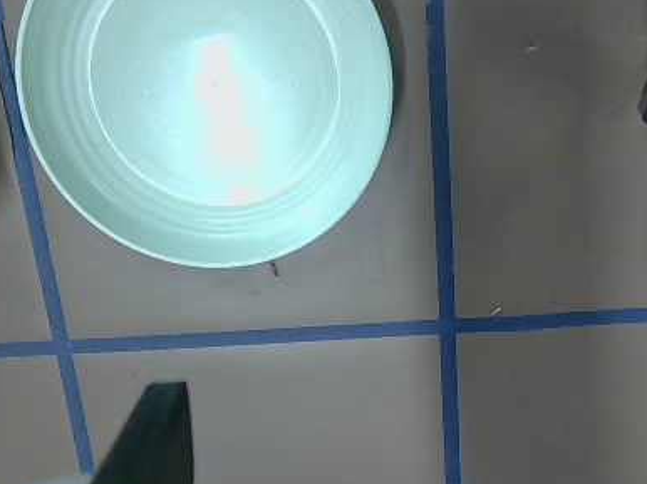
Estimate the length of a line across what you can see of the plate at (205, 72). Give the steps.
Real size ≈ 19.6 cm
Edges: (17, 77), (391, 77)
Size in the image = 391 − 17 = 374 px
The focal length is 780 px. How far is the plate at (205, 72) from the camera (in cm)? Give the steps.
Distance = focal length × real size / size in the image = 780 × 19.6 / 374 = 40.9 cm
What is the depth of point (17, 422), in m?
0.503
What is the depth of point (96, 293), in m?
0.473
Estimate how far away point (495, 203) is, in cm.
45.0
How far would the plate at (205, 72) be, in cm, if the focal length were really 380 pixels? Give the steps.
Distance = focal length × real size / size in the image = 380 × 19.6 / 374 = 19.9 cm
